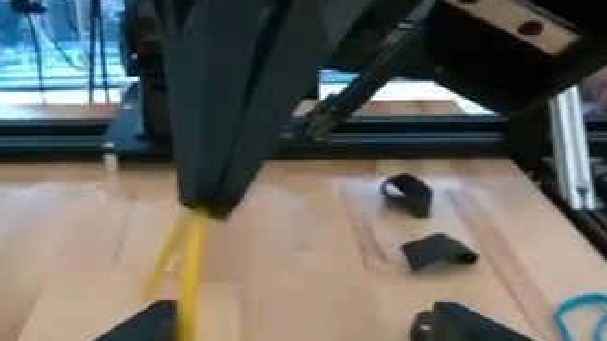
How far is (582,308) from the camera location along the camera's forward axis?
1.363 feet

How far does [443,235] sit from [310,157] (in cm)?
19.1

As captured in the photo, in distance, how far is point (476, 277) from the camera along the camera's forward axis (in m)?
0.44

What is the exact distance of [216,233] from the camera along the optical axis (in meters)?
0.48

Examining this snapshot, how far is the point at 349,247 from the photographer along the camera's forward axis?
47.0cm

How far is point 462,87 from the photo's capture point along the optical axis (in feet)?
0.60

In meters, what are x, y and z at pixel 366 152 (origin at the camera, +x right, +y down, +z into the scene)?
(0.062, -0.017, 0.619)

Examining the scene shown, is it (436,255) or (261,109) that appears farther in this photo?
(436,255)

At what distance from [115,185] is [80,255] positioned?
116mm

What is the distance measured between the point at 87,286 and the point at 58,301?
24mm

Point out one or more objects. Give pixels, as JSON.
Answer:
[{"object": "hanging band", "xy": [187, 284]}]

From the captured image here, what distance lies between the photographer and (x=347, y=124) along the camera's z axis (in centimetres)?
64.2

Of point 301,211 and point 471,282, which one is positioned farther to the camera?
point 301,211

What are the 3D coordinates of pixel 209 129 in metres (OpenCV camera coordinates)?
(-0.016, -0.007, 0.104)

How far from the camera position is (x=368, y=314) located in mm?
397

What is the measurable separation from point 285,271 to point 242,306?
0.05 metres

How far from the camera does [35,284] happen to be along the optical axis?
405mm

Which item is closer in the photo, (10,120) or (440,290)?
(440,290)
